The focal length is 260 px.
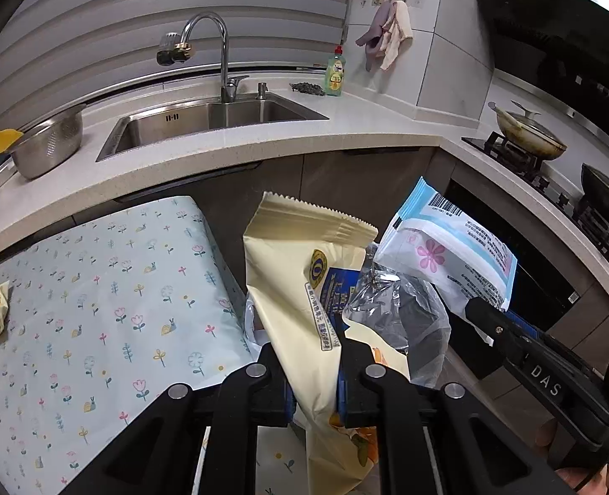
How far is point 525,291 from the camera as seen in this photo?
0.57m

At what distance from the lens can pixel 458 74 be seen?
716 mm

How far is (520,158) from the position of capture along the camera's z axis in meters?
0.67

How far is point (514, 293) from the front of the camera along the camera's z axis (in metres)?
0.62

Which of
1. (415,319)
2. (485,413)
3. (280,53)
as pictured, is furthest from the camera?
(280,53)

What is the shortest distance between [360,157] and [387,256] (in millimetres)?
508

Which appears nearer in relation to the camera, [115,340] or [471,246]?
[471,246]

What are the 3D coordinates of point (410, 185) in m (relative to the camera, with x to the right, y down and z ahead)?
(0.362, -0.215, 0.814)

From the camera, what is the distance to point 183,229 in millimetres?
350

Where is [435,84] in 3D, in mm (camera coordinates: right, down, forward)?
(466, -598, 710)

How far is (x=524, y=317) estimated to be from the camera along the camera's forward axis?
0.59 metres

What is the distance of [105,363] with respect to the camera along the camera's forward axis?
19.2 centimetres

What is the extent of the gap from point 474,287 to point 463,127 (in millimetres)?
1143

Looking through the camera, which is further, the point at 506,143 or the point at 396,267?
the point at 506,143

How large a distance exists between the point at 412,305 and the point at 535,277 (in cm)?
56.9

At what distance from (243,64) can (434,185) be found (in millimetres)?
859

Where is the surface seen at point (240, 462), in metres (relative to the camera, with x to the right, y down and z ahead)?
(-0.015, 0.048, 0.041)

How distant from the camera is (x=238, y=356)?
225mm

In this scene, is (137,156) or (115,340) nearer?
(115,340)

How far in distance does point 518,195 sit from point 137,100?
124.0cm

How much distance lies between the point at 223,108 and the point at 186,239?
0.64 meters

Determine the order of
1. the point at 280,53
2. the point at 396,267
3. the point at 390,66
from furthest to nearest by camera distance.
1. the point at 280,53
2. the point at 390,66
3. the point at 396,267

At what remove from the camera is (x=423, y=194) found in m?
0.18
